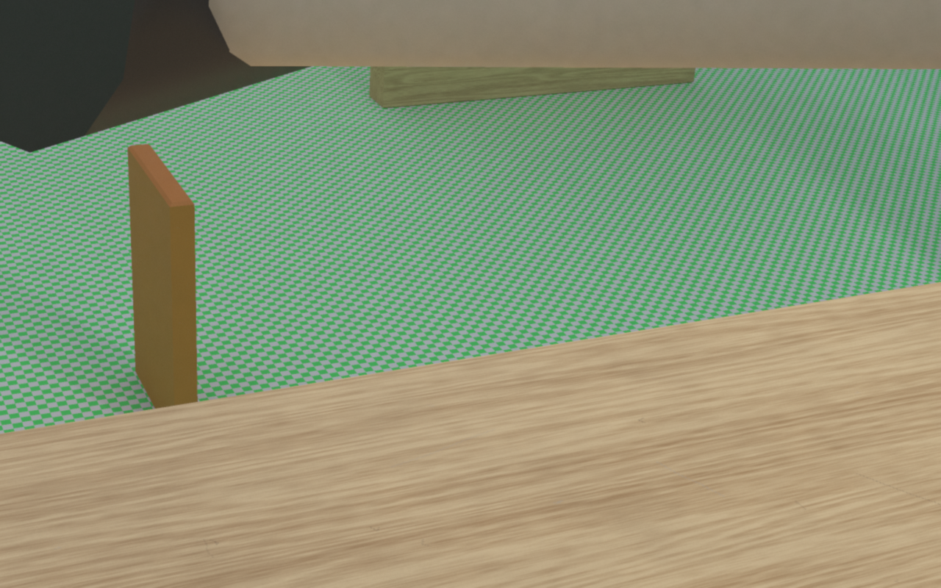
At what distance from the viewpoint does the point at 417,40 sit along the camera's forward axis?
11.59 inches

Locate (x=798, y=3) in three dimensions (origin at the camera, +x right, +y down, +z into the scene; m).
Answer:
(0.055, -0.048, 0.248)

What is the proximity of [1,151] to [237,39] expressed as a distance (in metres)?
2.794

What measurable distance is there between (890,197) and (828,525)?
2.617 metres

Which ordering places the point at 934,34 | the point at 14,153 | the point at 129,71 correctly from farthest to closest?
the point at 14,153 → the point at 129,71 → the point at 934,34

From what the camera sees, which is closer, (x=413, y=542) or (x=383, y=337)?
(x=413, y=542)

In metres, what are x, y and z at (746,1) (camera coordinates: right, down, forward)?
(0.047, -0.049, 0.252)

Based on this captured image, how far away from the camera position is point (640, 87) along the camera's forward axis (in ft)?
11.879

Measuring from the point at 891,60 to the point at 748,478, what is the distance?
0.335 m

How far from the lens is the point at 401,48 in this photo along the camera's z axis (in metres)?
0.299

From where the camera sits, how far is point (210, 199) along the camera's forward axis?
2801 millimetres

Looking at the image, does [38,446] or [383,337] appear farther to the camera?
[383,337]

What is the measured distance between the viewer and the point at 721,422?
611 millimetres

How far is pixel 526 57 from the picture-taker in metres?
0.292

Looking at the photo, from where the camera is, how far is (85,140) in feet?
9.977

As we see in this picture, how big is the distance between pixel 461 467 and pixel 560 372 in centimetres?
9.1

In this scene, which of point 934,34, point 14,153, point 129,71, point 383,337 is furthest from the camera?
point 14,153

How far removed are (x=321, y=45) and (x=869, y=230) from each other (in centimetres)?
269.0

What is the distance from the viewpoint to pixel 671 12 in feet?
0.857

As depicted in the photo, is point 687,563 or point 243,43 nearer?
point 243,43

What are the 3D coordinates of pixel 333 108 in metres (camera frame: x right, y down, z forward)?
(-0.305, -0.413, 3.327)

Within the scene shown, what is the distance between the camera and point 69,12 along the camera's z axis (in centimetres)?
30.1

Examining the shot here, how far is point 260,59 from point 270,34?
19 millimetres
